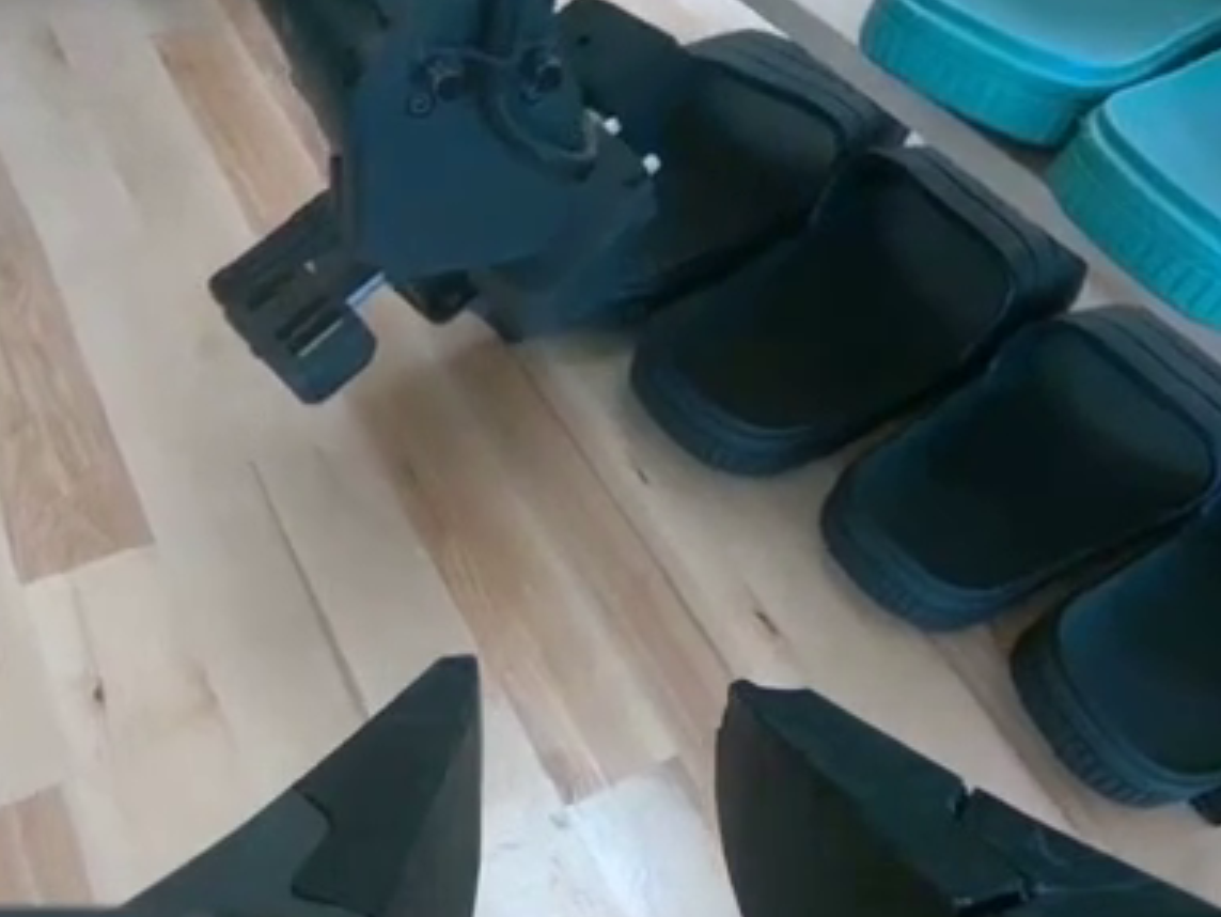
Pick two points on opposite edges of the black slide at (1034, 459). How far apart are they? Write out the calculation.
Real size ≈ 8.3 cm
Edges: (975, 383), (1107, 552)
Size in pixels = sqrt((1107 - 975)^2 + (552 - 383)^2) = 214 px
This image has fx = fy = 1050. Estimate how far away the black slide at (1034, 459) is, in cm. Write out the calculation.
Depth = focal length * real size / size in pixels = 1050 * 8.3 / 214 = 40.7 cm
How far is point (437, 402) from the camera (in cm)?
42.2
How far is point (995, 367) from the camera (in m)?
0.42
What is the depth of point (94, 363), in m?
0.41
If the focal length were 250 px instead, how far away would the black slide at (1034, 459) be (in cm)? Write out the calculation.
Depth = focal length * real size / size in pixels = 250 * 8.3 / 214 = 9.7 cm
